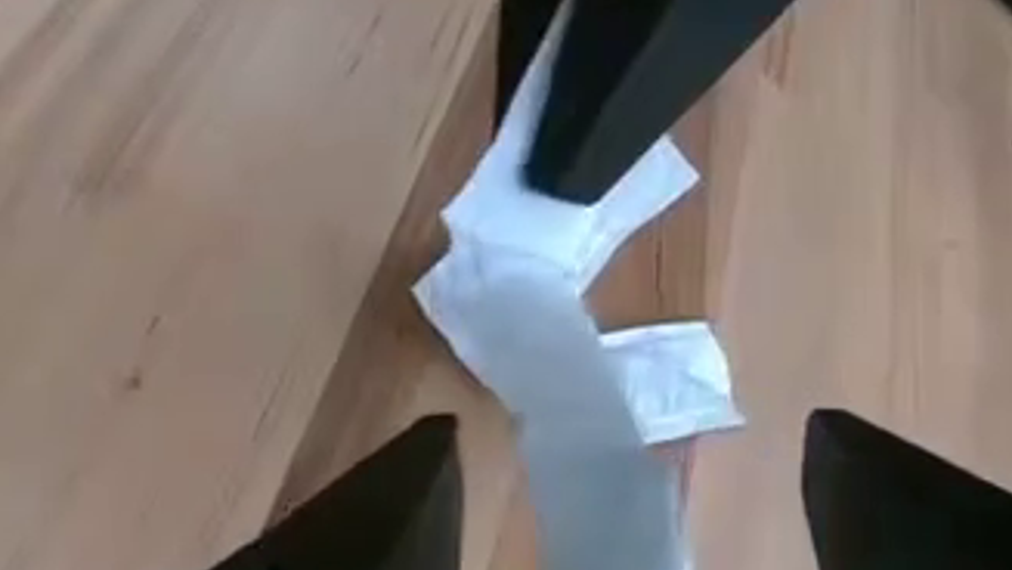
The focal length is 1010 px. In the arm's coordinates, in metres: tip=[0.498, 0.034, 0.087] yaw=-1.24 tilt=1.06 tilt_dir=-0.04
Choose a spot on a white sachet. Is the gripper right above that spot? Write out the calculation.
White sachet: at (543, 243)
Going straight down, the gripper lands at: (654, 447)
Error right in the image ~ -0.015 m
Error up in the image ~ 0.021 m
Image right, in the arm's axes = (cos(yaw), sin(yaw)) = (cos(-1.24), sin(-1.24)) = (0.325, -0.946)
Image up, in the arm's axes = (-sin(yaw), cos(yaw)) = (0.946, 0.325)
Move = error right * image right + error up * image up = -0.015 * (0.325, -0.946) + 0.021 * (0.946, 0.325) = (0.015, 0.021) m
Goal = tip + move = (0.498, 0.034) + (0.015, 0.021) = (0.513, 0.055) m
Length of the move = sqrt(0.015**2 + 0.021**2) = 0.026 m
Lined up (within 0.02 m)? 0.026 >= 0.02, so no
